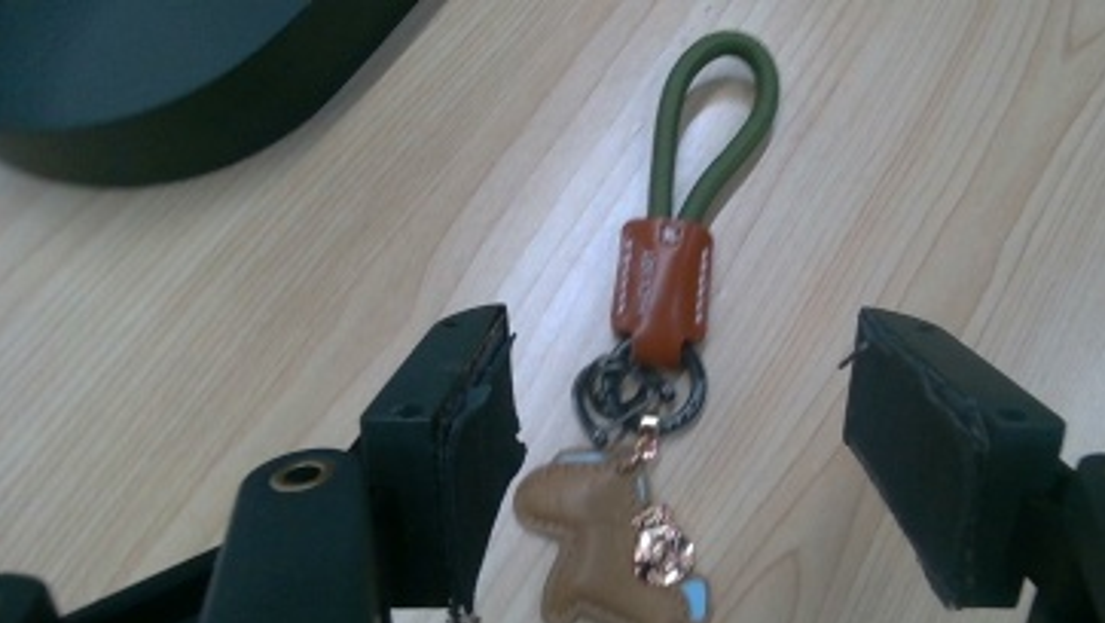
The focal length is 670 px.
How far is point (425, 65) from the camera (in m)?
0.205
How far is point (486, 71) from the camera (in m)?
0.204
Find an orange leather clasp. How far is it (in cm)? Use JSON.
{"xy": [666, 248], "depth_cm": 17.7}
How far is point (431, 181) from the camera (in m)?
0.195
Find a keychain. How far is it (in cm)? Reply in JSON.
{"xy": [624, 581], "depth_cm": 16.3}
